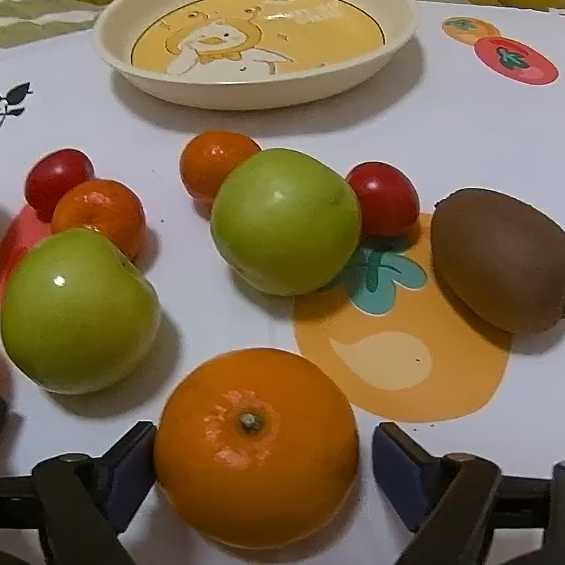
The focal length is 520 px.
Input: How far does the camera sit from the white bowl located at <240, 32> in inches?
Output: 11.9 inches
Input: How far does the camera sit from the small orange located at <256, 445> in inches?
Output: 4.4 inches
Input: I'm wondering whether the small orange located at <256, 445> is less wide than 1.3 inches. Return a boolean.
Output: False
